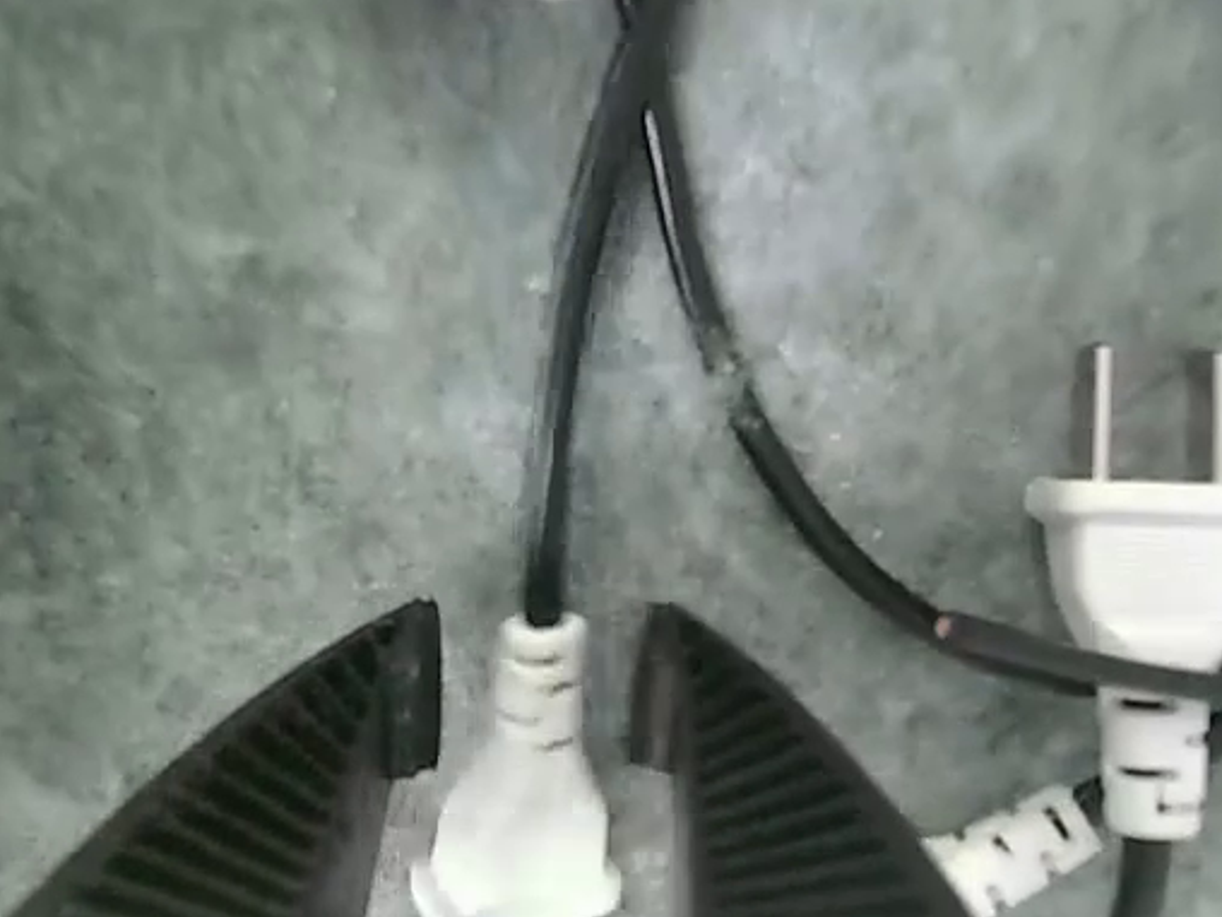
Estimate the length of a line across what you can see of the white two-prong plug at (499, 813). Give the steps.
Real size ≈ 2.2 cm
Opposite edges: (435, 822), (602, 799)
Size in the image = √((602 − 435)² + (822 − 799)²) = 169 px
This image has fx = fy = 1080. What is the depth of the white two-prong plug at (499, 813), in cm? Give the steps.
Depth = focal length × real size / size in the image = 1080 × 2.2 / 169 = 14.1 cm
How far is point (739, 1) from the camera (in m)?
0.110
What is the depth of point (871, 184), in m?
0.116
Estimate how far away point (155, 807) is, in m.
0.092
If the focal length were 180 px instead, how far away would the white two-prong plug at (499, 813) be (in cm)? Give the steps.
Depth = focal length × real size / size in the image = 180 × 2.2 / 169 = 2.3 cm
